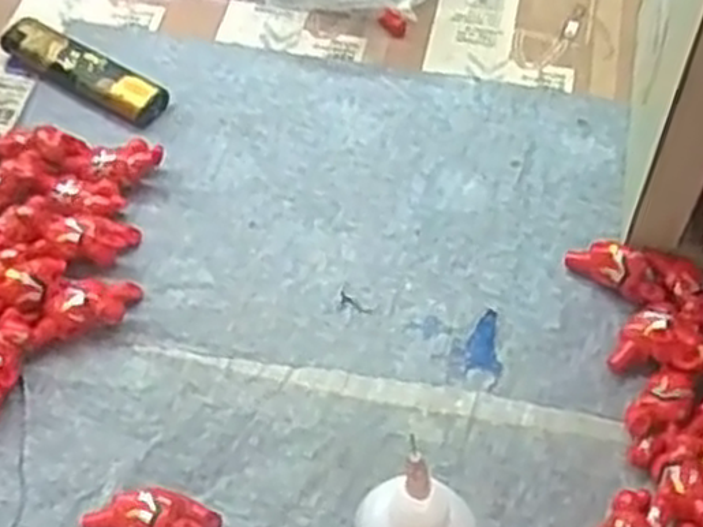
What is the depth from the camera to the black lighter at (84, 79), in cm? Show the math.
Edges: (5, 30), (163, 112)
Actual span across the view ≈ 7.7 cm
Span in pixels = sqrt((163 - 5)^2 + (112 - 30)^2) = 178 px
Focal length ≈ 1000 px
Distance from the camera = focal length * actual span / span in pixels = 1000 * 7.7 / 178 = 43.3 cm
